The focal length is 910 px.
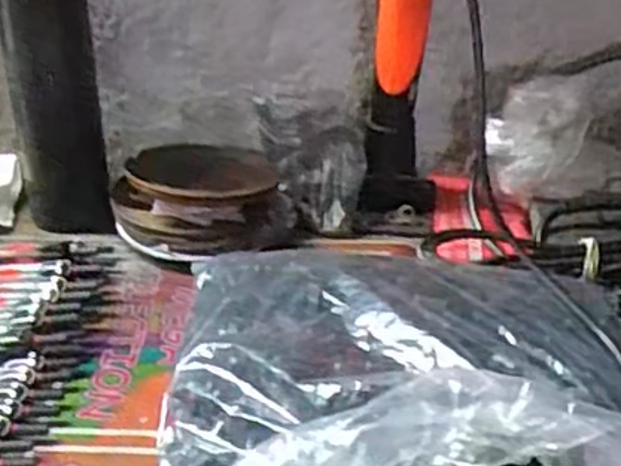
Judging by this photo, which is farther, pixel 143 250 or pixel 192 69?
pixel 192 69

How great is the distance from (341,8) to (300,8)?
0.03 m

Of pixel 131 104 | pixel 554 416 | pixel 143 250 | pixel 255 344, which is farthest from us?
pixel 131 104

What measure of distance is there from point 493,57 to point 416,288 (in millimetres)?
297

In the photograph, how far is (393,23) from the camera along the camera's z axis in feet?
2.11

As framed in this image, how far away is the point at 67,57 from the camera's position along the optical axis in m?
0.65

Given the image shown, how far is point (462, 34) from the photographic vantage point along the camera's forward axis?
734 mm

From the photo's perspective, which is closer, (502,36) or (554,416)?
(554,416)

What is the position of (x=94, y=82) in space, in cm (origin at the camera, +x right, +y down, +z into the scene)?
(-16.0, -11.1, 67.5)

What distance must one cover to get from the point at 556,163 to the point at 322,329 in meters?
0.26

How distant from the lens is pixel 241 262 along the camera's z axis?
565 mm

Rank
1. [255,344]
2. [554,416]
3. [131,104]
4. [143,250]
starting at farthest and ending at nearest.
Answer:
1. [131,104]
2. [143,250]
3. [255,344]
4. [554,416]

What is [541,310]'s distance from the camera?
513 millimetres

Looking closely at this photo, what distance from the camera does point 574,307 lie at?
0.52m

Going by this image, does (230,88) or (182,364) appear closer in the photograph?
(182,364)

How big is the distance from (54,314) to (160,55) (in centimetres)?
25.7

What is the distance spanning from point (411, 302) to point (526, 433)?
134mm

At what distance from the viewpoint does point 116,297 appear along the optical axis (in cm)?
60.5

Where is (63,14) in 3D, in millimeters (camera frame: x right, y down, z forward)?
(-173, -153, 642)

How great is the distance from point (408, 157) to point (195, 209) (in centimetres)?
16.6

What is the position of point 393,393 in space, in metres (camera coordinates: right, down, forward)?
(0.035, 0.068, 0.383)

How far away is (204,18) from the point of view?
712 millimetres

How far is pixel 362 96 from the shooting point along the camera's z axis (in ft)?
2.40
